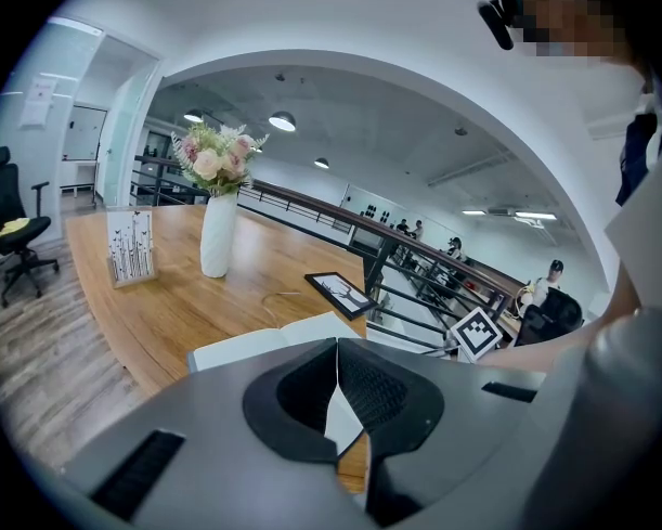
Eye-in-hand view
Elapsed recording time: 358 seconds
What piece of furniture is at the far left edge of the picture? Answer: A black office chair
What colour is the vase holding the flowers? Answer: White
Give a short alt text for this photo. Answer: Gripper over an open book on a wooden table with flowers
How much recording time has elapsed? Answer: 358 seconds
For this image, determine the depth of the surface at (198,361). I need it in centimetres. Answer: Seen from the camera, the surface at (198,361) lies at a depth of 17.0 centimeters.
